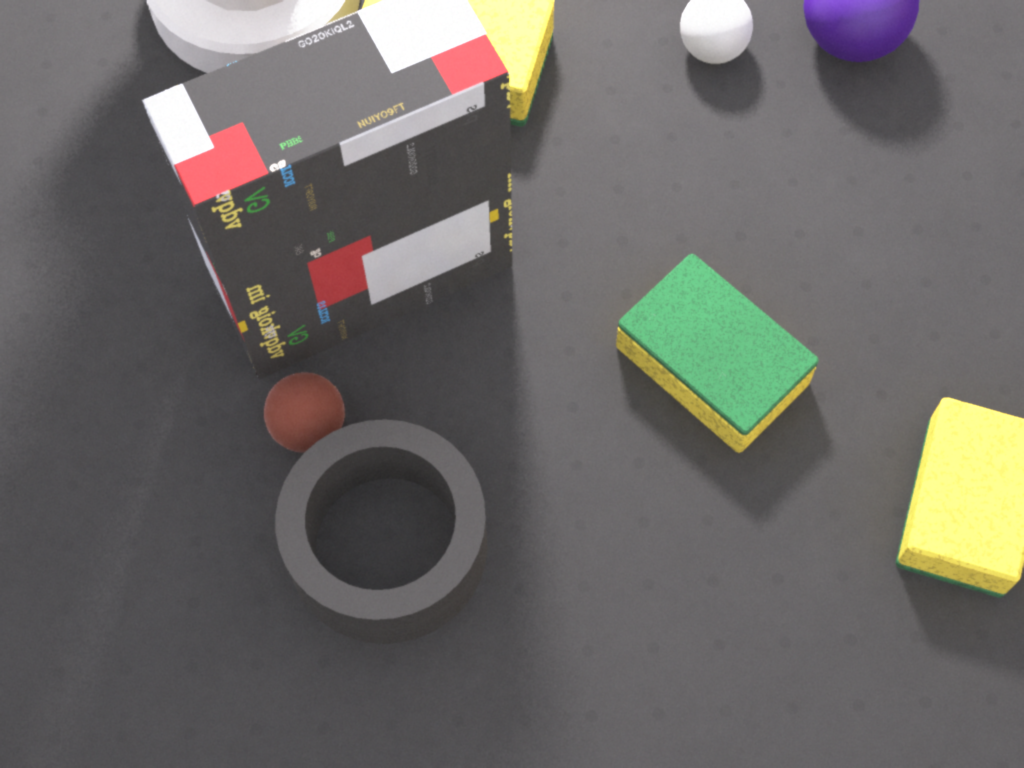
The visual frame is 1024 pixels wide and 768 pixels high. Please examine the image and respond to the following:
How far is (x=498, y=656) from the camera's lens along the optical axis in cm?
83.4

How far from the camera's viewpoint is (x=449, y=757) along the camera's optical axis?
81.3cm

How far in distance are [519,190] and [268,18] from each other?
179 millimetres

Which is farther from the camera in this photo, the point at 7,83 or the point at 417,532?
the point at 7,83

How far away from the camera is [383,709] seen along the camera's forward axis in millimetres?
823

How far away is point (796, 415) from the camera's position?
34.87 inches

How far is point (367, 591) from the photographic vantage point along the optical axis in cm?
79.8

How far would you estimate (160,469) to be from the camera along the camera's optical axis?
0.88 m

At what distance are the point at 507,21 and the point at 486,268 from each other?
151mm

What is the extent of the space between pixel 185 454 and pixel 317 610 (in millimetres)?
125

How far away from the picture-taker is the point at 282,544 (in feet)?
2.65

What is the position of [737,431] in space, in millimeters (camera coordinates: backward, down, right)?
(-856, 25, 119)

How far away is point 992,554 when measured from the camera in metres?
0.82

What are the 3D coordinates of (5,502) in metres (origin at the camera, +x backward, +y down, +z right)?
(-0.869, 0.064, -0.272)

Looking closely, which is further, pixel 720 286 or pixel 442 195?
pixel 720 286

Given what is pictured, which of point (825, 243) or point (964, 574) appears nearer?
point (964, 574)

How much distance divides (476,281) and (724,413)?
16.4cm
